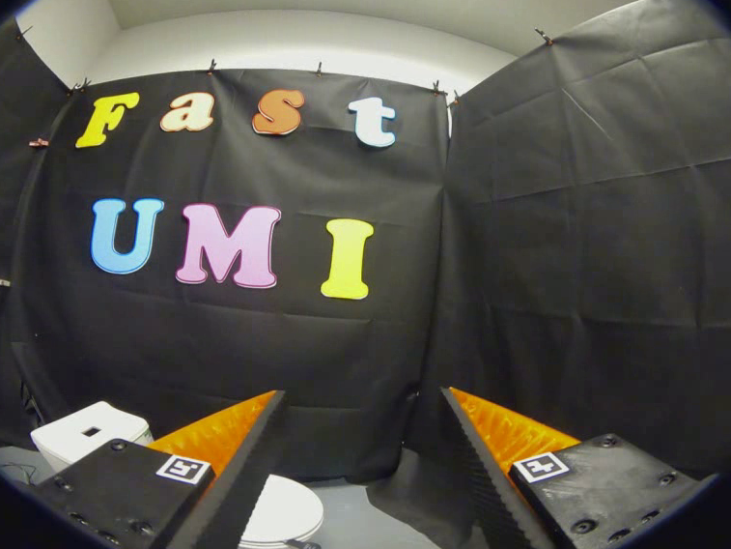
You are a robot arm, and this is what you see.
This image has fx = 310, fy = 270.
Estimate the camera's range to the spot at pixel (312, 135).
Around 1.04 m
Work out how far the spot at pixel (228, 383) is from the camera's viewpoint.
Around 0.99 m
Given the spot at pixel (484, 195) and the spot at pixel (572, 215), return the one closer to the camera.
The spot at pixel (572, 215)
how about the spot at pixel (297, 79), is it farther than 2 m from the camera
No
Report the depth value at the spot at pixel (128, 131).
Around 0.88 m
